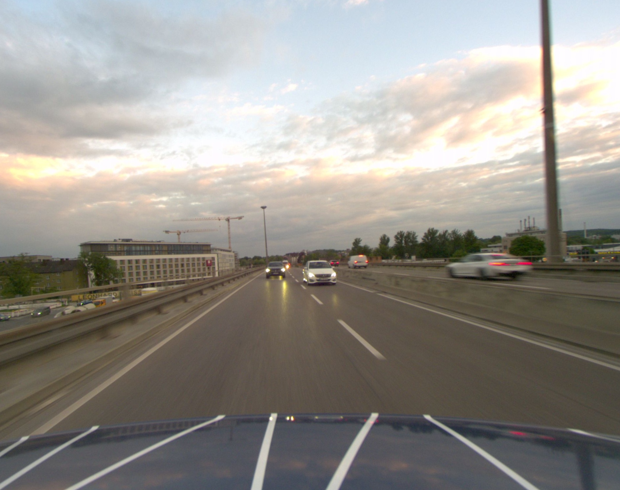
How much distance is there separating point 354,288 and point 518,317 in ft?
32.5

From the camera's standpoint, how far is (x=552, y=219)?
2399cm

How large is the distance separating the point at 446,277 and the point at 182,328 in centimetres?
1744

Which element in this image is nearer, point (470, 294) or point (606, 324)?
point (606, 324)

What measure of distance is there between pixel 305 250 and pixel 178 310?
222 feet

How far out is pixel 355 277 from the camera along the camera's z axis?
71.2ft

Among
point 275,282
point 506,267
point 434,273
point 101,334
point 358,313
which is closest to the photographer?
point 101,334

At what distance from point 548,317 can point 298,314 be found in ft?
19.1

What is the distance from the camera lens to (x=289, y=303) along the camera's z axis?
1133 centimetres

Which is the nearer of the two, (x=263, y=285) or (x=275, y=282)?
(x=263, y=285)

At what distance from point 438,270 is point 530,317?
72.7 ft

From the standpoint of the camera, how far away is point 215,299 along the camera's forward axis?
12425mm

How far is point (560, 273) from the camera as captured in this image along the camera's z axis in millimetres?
17500

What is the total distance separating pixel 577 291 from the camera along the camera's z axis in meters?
12.2

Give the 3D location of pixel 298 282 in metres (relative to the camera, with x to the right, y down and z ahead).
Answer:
(-1.04, 2.81, 22.09)

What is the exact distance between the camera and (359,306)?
409 inches

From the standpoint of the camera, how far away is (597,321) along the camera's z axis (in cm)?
576

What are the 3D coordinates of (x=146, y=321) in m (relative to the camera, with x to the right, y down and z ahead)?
(-4.21, 1.95, 7.07)

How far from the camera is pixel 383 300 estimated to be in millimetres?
11895

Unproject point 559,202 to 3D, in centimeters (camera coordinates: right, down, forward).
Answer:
(1747, -286, 2388)

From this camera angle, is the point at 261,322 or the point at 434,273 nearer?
the point at 261,322

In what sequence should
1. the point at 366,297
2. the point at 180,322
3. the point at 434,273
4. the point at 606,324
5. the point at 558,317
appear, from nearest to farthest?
the point at 606,324 → the point at 558,317 → the point at 180,322 → the point at 366,297 → the point at 434,273

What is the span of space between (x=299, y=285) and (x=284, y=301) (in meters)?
7.08
